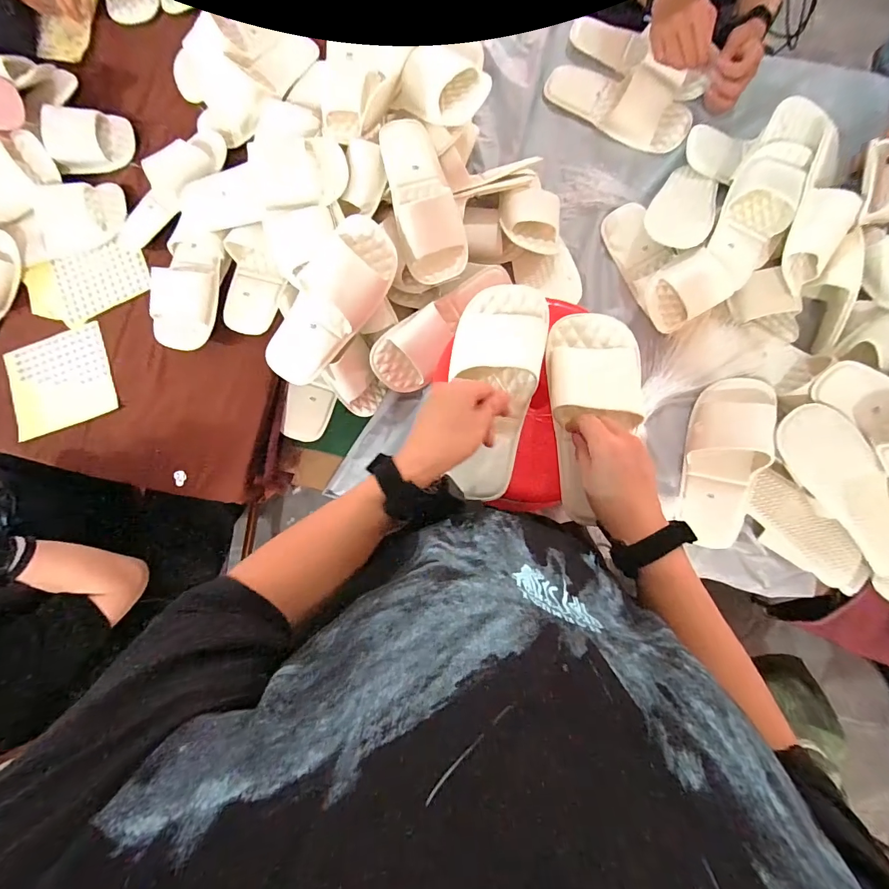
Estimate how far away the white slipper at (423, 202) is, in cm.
63.4
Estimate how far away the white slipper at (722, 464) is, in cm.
66.9
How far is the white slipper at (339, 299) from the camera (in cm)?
61.9
